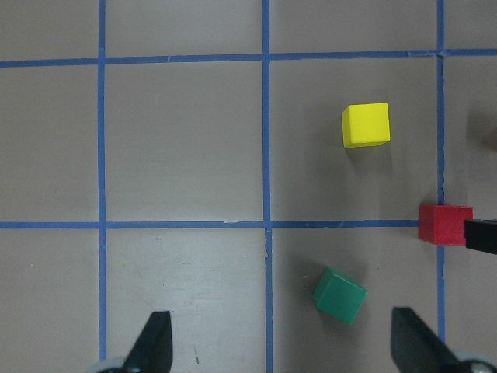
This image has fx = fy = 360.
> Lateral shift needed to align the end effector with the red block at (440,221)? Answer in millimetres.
227 millimetres to the right, roughly.
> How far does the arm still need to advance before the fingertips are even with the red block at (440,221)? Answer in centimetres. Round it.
About 29 centimetres along the axis.
